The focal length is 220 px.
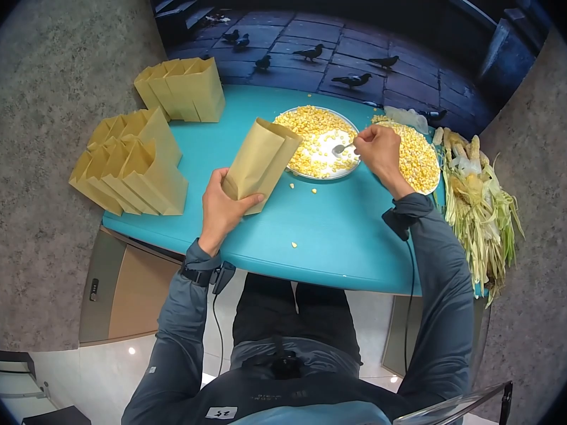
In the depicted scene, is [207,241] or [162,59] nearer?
[207,241]

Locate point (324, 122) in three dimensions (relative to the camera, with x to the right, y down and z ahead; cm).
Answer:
(11.5, -25.3, 56.7)

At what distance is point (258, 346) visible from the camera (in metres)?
0.48

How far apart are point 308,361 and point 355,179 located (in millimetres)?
457

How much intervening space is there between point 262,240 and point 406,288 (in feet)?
1.10

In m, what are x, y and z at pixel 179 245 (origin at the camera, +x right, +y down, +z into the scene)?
(-0.269, 0.086, 0.518)

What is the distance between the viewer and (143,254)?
69.3 cm

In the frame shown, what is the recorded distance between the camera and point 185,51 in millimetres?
519

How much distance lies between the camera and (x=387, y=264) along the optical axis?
429mm

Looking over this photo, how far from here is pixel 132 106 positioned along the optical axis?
0.47 meters

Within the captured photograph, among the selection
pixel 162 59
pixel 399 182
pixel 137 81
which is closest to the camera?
pixel 399 182

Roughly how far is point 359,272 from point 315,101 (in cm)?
52.7

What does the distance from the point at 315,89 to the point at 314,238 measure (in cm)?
48.3

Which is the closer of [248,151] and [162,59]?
[248,151]

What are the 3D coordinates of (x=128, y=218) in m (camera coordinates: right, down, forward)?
(-0.416, 0.017, 0.479)

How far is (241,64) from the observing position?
57.4cm

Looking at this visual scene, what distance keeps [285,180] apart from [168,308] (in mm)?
381

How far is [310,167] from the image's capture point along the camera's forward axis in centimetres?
50.8

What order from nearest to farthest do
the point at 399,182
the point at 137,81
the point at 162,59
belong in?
the point at 399,182
the point at 137,81
the point at 162,59

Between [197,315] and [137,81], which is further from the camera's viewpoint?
[137,81]

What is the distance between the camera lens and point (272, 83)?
0.63 meters

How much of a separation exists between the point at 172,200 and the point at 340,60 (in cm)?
58.8

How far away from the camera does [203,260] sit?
36.2 centimetres
